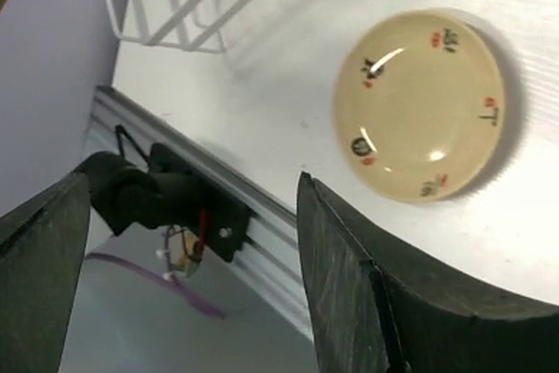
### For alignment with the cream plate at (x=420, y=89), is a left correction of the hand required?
no

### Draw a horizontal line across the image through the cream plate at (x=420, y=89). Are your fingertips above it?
no

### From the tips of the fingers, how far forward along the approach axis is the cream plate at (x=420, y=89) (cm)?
approximately 22.8 centimeters

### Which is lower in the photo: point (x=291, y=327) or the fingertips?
point (x=291, y=327)

